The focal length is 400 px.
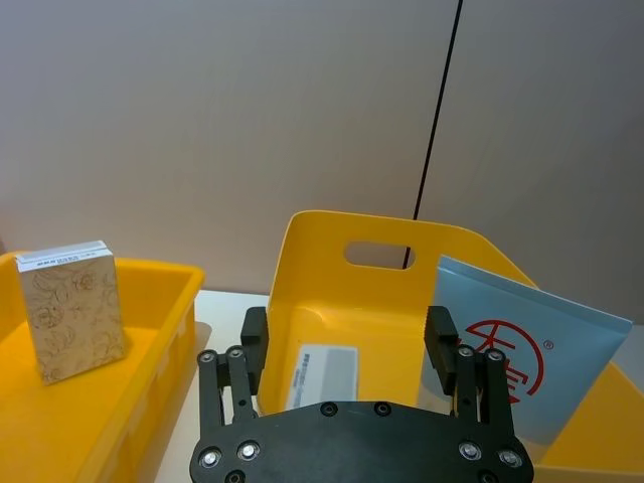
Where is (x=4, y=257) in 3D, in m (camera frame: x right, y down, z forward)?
(-0.283, 0.014, 0.347)

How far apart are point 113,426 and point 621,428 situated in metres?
0.270

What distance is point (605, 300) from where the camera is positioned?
0.513 meters

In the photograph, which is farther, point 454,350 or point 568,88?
point 568,88

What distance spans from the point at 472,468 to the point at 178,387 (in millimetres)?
283

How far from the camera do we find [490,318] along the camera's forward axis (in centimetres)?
18.0

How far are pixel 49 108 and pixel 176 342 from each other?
275 mm

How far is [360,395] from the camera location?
357mm

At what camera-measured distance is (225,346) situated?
0.387 metres

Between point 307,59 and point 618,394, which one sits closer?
point 618,394

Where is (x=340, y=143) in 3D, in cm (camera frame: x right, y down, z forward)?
(1.8, -10.3, 41.8)

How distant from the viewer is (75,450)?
0.264 meters

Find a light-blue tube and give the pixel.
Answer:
[524, 352]

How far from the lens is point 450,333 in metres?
0.158

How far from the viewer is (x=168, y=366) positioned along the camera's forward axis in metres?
0.298

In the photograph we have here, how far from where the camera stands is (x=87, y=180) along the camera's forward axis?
42.1 cm

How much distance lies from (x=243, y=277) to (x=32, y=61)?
0.298 m

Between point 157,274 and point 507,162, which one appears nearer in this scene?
point 157,274

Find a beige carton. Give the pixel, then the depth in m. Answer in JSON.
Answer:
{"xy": [75, 316], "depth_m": 0.304}
